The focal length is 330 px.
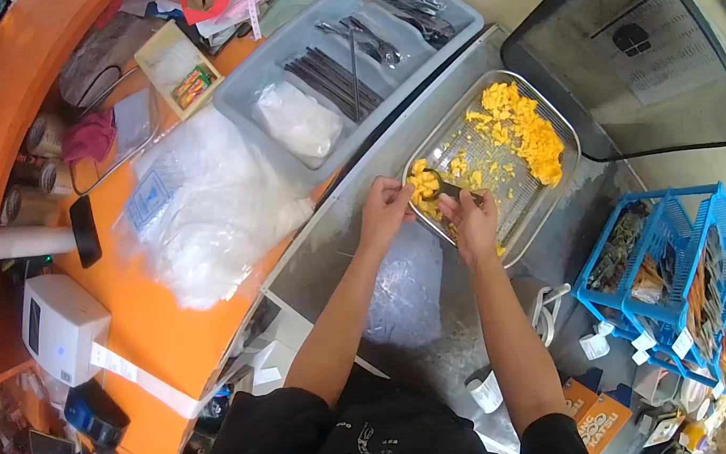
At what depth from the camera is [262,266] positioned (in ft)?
1.94

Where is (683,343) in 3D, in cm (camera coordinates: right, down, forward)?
(49.6, 16.9, 29.6)

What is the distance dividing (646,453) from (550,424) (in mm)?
1041

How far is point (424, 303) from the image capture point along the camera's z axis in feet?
1.99

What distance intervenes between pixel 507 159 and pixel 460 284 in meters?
0.28

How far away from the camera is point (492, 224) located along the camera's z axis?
489 millimetres

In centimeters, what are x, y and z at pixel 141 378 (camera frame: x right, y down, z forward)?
(-51.4, 31.4, 54.9)

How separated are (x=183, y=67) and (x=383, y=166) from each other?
1.549 feet

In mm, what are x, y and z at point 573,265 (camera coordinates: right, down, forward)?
(478, 80, 631)

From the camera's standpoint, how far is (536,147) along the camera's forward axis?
0.61 metres

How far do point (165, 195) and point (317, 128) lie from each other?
321 mm

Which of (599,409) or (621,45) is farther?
(599,409)

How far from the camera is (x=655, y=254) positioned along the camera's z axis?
0.49 metres

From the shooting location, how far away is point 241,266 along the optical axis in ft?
1.94

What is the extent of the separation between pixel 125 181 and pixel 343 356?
60.0 centimetres

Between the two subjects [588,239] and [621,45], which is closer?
[621,45]

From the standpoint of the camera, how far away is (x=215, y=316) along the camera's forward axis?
594 mm

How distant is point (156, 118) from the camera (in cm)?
59.8

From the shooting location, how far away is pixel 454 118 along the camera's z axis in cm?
60.7

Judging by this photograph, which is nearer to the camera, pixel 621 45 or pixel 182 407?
pixel 621 45

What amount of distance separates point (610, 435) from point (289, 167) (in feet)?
2.90
